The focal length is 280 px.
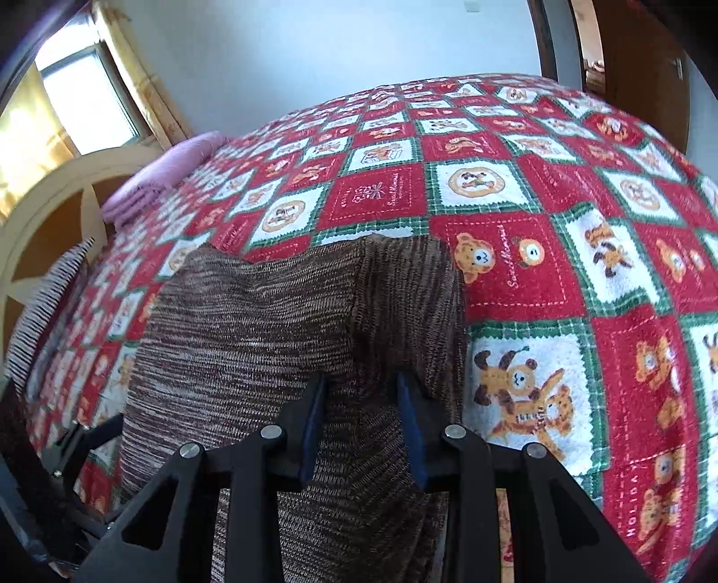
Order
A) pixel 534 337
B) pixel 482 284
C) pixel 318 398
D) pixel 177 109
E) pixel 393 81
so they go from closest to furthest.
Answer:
pixel 318 398
pixel 534 337
pixel 482 284
pixel 177 109
pixel 393 81

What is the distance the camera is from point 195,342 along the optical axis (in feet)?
0.46

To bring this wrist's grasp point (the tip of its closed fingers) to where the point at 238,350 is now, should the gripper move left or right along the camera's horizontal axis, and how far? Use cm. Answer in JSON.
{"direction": "left", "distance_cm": 6.6}

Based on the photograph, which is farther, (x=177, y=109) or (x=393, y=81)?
(x=393, y=81)

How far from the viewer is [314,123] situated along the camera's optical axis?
57.4 cm

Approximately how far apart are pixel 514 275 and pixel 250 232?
0.26 m

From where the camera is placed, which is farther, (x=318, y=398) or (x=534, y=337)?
(x=534, y=337)

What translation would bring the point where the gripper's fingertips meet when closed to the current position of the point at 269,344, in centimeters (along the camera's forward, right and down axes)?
(0.4, -4.8, -1.8)

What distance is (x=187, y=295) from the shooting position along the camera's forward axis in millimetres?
160

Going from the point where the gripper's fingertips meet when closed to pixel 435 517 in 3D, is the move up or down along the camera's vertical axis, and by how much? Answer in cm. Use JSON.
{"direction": "down", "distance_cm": 4.6}

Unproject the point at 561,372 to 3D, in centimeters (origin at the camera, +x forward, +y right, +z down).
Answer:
(10.5, 9.6, 3.1)

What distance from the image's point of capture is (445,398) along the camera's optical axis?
11.0cm

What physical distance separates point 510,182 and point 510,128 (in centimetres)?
17.2

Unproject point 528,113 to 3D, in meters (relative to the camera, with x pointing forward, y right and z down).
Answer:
(0.303, 0.272, -0.320)

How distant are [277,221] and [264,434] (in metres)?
0.24

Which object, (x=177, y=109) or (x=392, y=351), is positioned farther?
(x=177, y=109)

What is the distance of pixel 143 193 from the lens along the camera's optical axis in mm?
723

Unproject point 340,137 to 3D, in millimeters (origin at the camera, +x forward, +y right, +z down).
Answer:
(408, -36, -294)

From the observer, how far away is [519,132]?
260 mm

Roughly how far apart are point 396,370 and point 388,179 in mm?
201

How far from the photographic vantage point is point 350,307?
0.12 metres

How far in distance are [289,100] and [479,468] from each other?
2.08 metres

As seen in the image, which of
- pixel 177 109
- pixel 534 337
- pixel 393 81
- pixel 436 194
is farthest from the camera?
pixel 393 81

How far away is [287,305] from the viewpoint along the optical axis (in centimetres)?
14.2

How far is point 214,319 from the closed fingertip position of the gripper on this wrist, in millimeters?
95

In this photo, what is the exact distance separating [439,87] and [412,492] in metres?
0.82

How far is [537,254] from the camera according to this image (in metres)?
0.15
